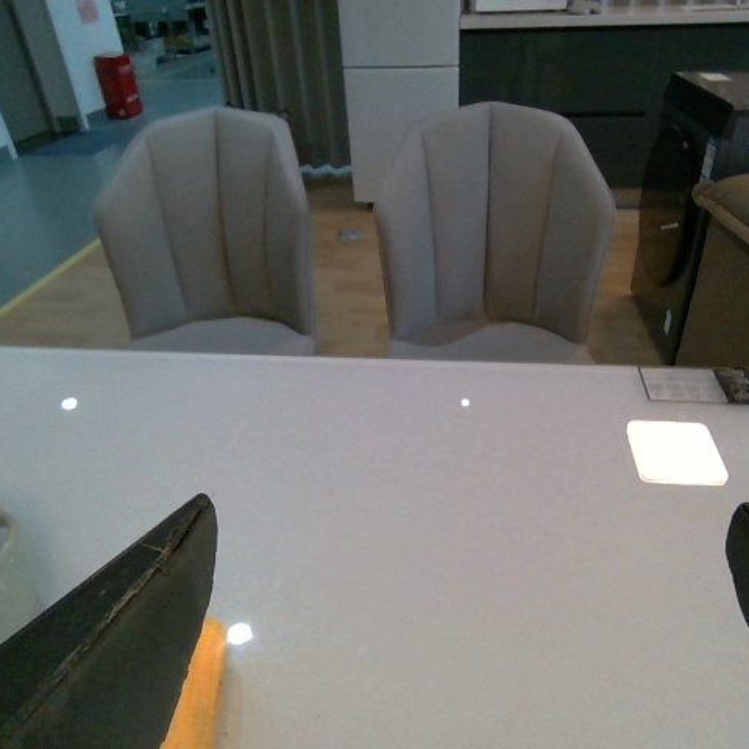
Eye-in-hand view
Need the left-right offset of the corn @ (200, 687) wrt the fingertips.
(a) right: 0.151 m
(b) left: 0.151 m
b
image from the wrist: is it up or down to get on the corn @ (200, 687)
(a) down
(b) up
a
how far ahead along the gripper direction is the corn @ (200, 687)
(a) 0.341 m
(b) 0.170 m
b
